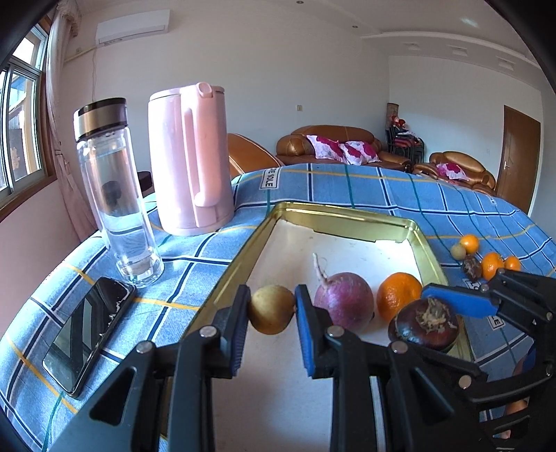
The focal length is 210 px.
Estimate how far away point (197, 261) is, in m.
0.257
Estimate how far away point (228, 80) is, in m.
1.907
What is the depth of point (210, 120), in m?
0.204
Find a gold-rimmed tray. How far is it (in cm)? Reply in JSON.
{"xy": [243, 257], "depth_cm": 20.0}
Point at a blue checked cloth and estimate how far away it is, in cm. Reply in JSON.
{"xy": [365, 184], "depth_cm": 38.7}
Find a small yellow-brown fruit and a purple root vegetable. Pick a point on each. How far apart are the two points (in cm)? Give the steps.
Small yellow-brown fruit: at (271, 308), depth ≈ 10.0 cm
Purple root vegetable: at (343, 301), depth ≈ 14.0 cm
Difference in the image plane ≈ 5.2 cm
Depth difference = 14.0 - 10.0 = 4.0 cm
Total distance = √(difference in the image plane² + depth difference²) = √(5.2² + 4.0²) = 6.6 cm
